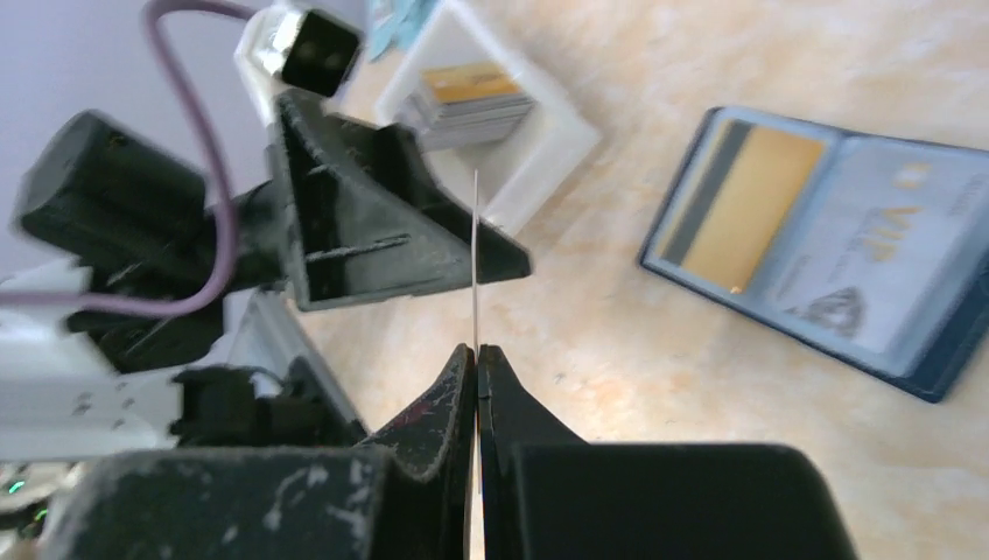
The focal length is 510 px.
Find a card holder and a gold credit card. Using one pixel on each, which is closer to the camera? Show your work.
Card holder: pixel (822, 224), depth ≈ 23.8 cm
Gold credit card: pixel (746, 186), depth ≈ 26.6 cm
Comparison: 23.8 < 26.6
Closer to the camera: card holder
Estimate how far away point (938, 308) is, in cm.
20.0
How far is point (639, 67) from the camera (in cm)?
34.6
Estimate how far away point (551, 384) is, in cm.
34.7
